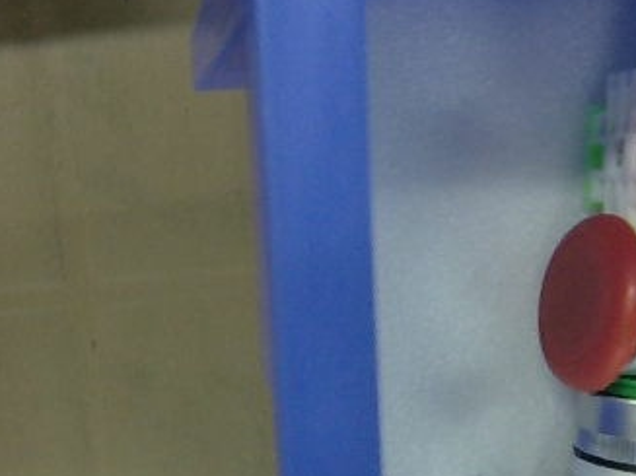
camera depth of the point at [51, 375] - 362 mm.
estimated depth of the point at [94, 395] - 364 mm.
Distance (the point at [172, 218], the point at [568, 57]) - 186 mm.
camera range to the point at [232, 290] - 358 mm.
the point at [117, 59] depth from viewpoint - 344 mm.
